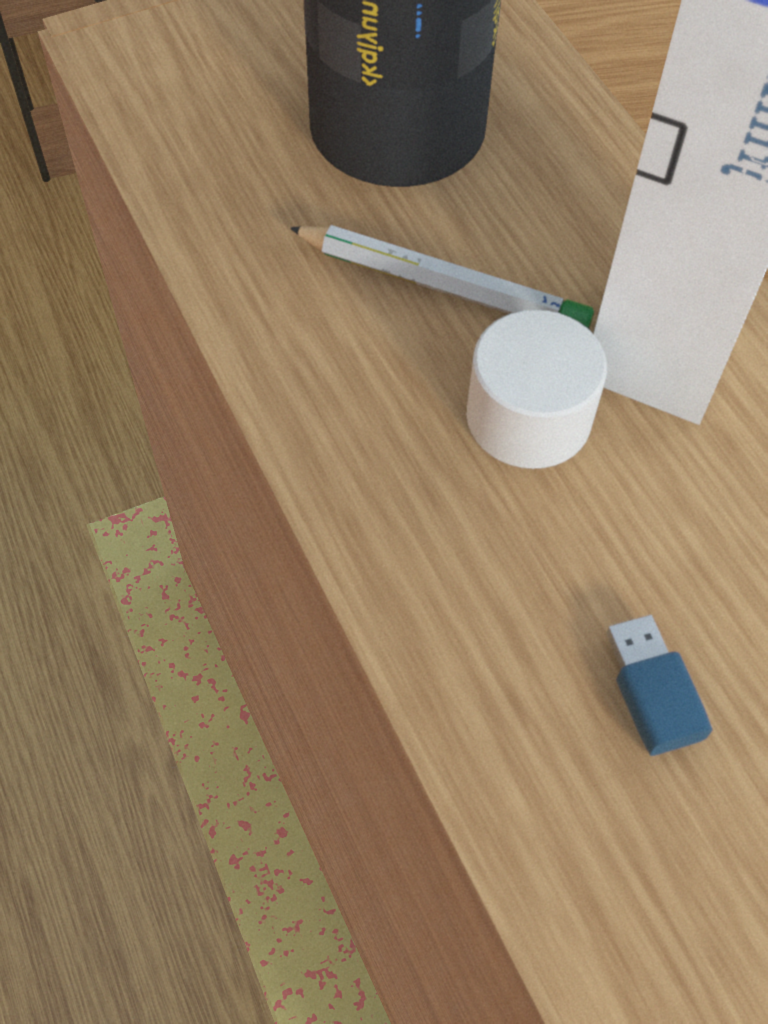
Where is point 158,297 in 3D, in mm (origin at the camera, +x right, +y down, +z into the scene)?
(-75, -72, 407)

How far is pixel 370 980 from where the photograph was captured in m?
0.670

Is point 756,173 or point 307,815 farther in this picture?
point 307,815

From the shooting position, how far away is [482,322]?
37.2 cm

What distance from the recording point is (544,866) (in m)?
0.290

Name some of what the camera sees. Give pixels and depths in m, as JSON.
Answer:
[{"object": "USB stick", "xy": [657, 688], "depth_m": 0.303}, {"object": "pencil", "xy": [438, 274], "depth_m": 0.370}]

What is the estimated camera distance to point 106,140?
1.338 ft

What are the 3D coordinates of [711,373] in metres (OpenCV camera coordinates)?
(0.089, -0.038, 0.333)

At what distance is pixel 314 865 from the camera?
70.1 cm

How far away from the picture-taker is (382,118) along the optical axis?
14.76 inches

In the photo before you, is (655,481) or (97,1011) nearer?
(655,481)

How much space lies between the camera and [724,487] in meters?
0.344

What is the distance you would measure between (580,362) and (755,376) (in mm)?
66

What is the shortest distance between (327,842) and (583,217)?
340mm

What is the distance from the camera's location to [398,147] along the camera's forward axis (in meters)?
0.384

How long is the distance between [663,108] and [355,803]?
10.43 inches

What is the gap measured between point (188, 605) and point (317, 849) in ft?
0.624

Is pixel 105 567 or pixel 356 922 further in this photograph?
pixel 105 567
